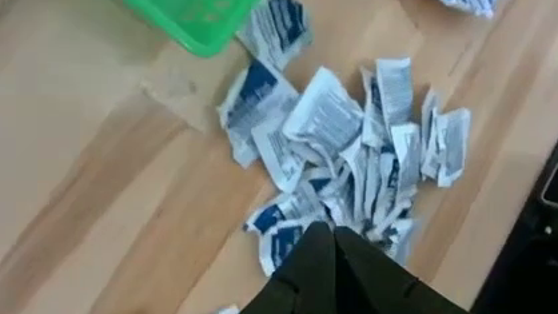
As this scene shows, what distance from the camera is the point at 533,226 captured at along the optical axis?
0.368m

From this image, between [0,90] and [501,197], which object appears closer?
[0,90]

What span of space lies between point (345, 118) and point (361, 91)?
0.029 metres

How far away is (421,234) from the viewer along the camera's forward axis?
12.23 inches

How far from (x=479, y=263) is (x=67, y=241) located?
30.9 cm

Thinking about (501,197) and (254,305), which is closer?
(254,305)

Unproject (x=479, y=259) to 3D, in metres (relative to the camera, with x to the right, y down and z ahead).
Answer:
(0.168, 0.086, 0.350)

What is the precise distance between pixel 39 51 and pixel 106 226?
3.24 inches

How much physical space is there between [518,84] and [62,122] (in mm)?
326

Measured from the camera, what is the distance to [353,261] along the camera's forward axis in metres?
0.083

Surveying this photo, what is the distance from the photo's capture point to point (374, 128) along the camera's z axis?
0.836ft

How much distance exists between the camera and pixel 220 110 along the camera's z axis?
8.61 inches

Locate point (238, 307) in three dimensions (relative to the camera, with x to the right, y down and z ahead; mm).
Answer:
(-23, 86, 246)

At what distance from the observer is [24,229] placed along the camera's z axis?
0.191 meters

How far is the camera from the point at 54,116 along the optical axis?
0.191 m

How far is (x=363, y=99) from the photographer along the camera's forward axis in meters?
0.267

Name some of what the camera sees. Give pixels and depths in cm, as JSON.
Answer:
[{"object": "sachets", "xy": [333, 152], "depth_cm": 25.0}]
